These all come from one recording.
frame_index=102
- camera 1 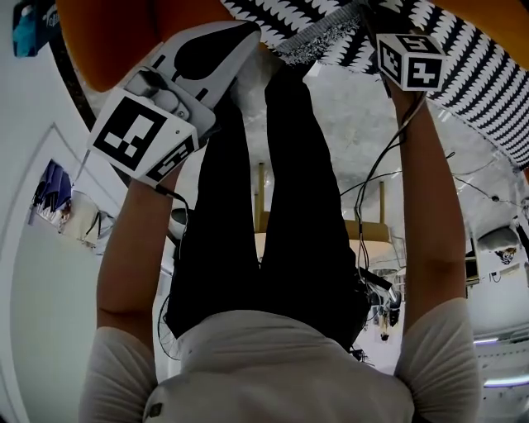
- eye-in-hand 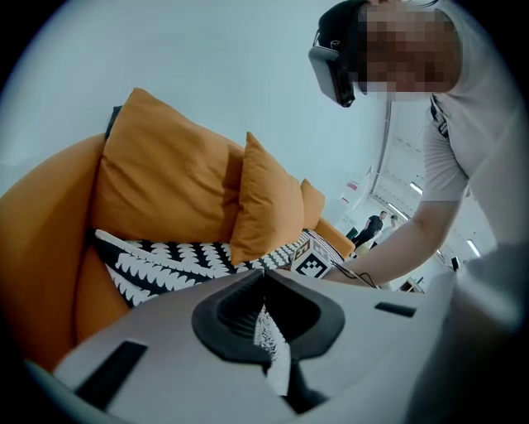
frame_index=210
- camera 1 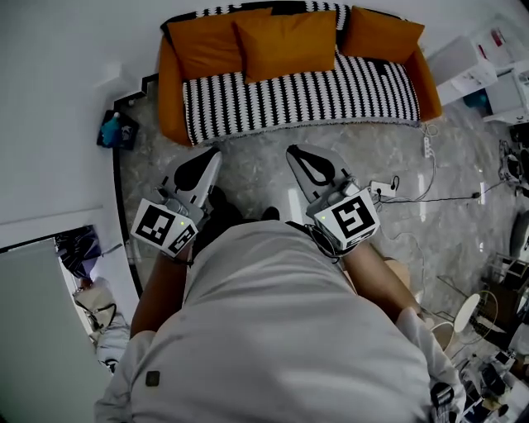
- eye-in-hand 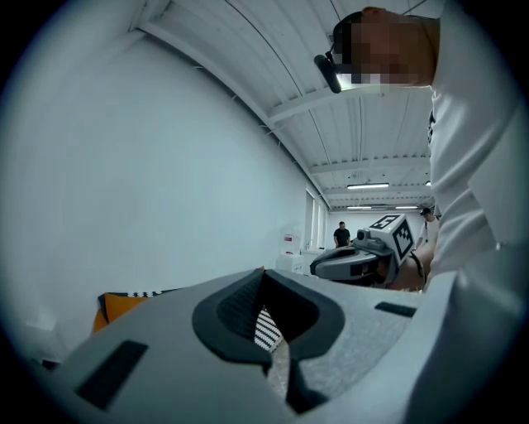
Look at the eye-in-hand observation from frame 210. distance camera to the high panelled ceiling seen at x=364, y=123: 146.8 centimeters
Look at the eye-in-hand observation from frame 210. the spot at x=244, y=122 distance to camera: 143.9 centimeters
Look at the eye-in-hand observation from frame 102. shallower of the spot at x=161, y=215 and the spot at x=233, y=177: the spot at x=161, y=215
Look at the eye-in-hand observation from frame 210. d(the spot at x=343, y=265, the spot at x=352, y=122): 242.9 centimeters
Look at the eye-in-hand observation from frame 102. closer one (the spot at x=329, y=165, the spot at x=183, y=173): the spot at x=183, y=173
